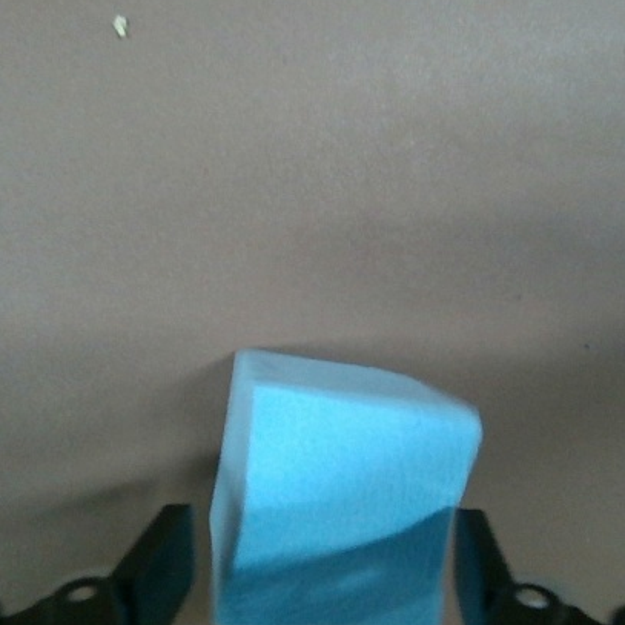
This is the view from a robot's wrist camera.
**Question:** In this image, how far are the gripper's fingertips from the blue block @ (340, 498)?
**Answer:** 0.026 m

